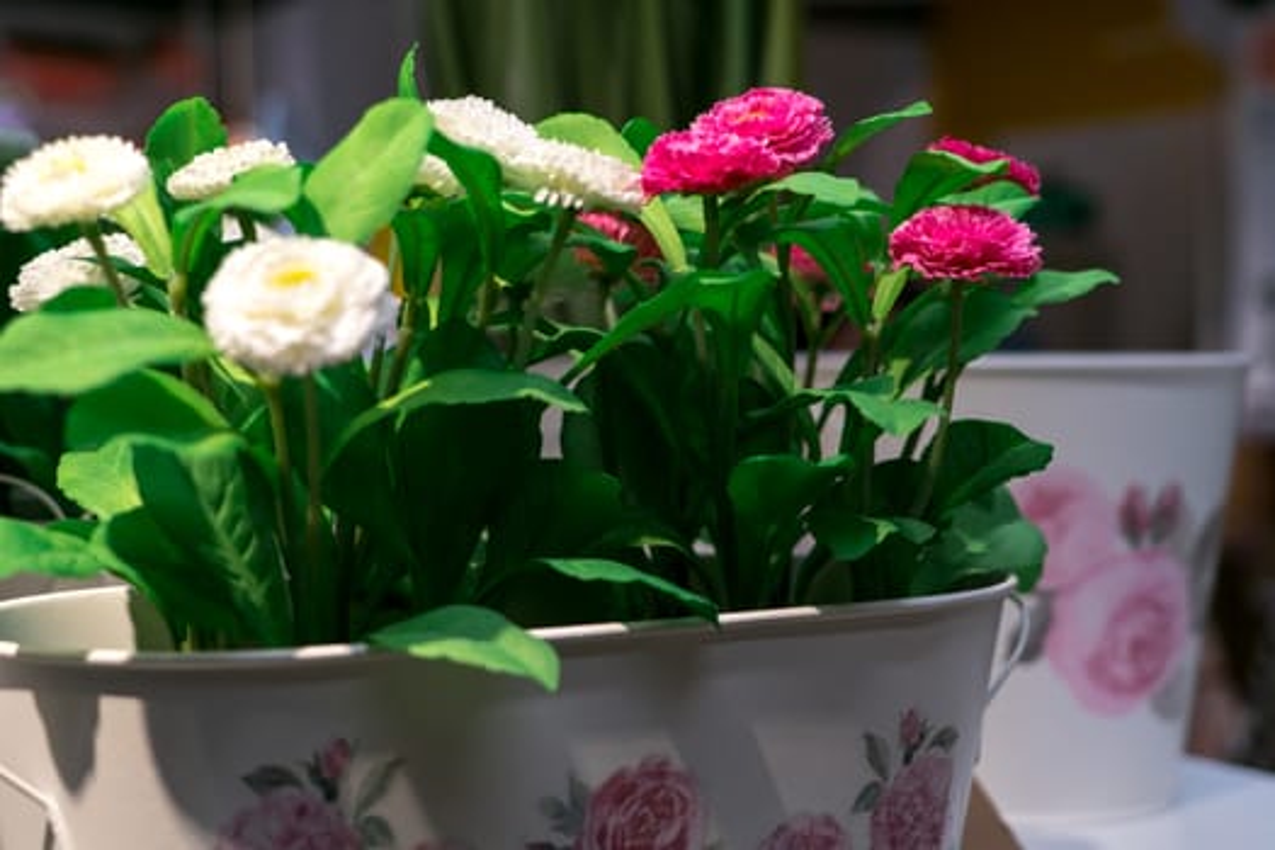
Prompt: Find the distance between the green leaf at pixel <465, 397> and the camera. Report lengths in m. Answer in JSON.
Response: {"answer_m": 0.567}

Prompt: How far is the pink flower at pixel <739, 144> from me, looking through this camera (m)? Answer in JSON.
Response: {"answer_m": 0.597}

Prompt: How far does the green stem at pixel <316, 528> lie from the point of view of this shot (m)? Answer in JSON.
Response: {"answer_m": 0.577}

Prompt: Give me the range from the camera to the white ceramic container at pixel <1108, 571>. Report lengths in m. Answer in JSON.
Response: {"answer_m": 0.853}

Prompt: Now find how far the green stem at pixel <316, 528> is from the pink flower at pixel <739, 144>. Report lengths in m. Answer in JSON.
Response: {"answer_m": 0.138}

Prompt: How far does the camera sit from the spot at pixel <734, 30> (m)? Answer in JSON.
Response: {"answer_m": 0.861}

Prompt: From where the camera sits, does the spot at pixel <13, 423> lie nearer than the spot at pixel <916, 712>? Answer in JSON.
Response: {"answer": false}

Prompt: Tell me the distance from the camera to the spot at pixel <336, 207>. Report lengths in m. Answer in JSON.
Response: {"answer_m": 0.569}

